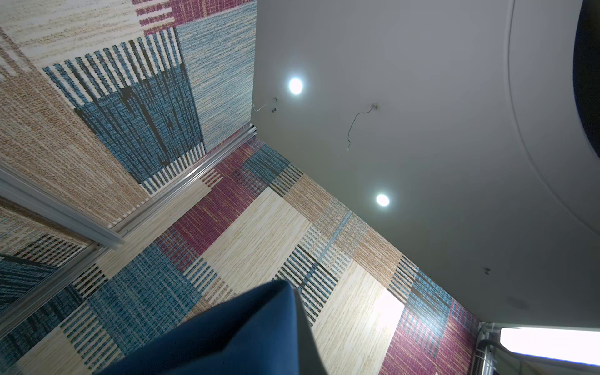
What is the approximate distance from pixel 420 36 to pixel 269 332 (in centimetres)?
163.4

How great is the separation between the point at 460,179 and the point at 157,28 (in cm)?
194.7

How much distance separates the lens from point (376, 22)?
1331 millimetres

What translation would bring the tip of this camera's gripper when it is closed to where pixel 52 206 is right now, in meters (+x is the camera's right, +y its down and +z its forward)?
(-0.420, -0.009, 0.282)

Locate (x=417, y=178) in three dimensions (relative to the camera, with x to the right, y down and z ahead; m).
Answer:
(1.103, -0.025, 1.795)

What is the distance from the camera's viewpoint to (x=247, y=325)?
7.7cm

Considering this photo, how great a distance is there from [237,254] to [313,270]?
237 mm

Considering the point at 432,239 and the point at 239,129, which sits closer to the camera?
the point at 239,129

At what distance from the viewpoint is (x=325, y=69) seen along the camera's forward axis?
1745 mm

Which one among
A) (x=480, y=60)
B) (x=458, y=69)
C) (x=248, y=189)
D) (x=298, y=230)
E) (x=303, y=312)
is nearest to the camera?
(x=303, y=312)

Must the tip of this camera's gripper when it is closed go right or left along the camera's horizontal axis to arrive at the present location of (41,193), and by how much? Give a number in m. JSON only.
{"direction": "left", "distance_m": 0.415}

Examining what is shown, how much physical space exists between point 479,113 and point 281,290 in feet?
5.603

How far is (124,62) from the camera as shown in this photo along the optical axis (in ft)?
1.234

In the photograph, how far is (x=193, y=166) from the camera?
717mm

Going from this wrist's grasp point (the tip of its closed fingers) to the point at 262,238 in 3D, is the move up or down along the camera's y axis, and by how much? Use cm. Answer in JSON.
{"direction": "down", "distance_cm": 12.0}

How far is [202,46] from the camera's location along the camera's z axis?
1.547 feet

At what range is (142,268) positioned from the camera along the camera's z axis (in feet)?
1.927

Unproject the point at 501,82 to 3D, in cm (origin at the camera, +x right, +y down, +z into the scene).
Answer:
(115.2, -49.5, 113.3)

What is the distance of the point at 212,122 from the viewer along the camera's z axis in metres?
0.659

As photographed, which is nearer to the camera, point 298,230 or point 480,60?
point 298,230

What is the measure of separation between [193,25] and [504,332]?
105.6cm

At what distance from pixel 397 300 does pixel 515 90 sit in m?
1.269

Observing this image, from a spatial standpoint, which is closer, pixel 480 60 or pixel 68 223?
pixel 68 223

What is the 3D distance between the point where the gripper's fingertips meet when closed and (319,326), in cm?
58.9

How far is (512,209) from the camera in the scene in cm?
146.9

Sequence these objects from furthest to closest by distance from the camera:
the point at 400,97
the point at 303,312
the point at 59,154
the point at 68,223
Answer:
the point at 400,97
the point at 68,223
the point at 59,154
the point at 303,312

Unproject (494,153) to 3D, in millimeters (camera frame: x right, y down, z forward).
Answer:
(1318, -164, 1343)
